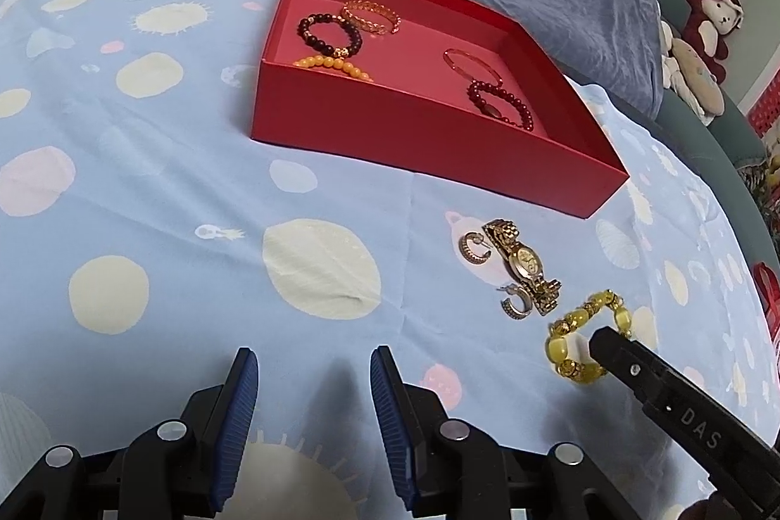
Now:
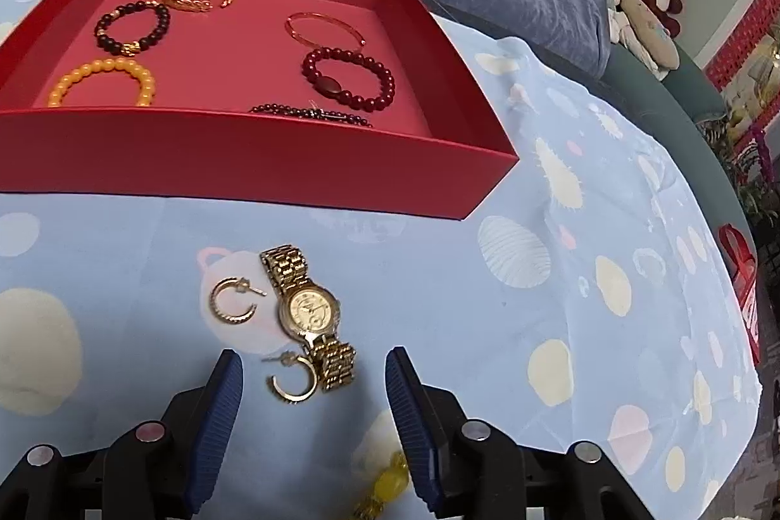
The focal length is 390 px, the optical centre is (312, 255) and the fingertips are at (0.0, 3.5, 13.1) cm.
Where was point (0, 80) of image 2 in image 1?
[276, 47]
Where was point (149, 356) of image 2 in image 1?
[430, 278]
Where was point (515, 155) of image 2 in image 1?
[627, 174]
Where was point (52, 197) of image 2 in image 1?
[309, 153]
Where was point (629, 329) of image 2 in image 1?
[688, 314]
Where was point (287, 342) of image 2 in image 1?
[510, 279]
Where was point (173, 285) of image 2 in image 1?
[431, 232]
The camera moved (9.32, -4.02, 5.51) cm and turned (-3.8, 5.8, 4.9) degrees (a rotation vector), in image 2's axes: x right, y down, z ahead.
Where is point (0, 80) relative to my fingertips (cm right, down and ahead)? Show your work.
Same point in image 1: (276, 47)
Lens distortion: too large to triangulate
Estimated depth: about 12.3 cm
Right of the camera: about -14.4 cm
Down from the camera: about -8.0 cm
From the fingertips = (right, down, depth) - fingertips = (-14.4, -8.0, 12.3) - (0.0, 3.5, 13.1) = (-14.4, -11.5, -0.8) cm
Between the fingers? no
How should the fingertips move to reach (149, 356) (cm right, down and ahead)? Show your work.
Same point in image 1: (430, 278)
Lens distortion: too large to triangulate
Estimated depth: about 12.4 cm
Right of the camera: about -5.7 cm
Down from the camera: about 3.5 cm
From the fingertips = (right, down, depth) - fingertips = (-5.7, 3.5, 12.4) - (0.0, 3.5, 13.1) = (-5.7, 0.0, -0.7) cm
Between the fingers? no
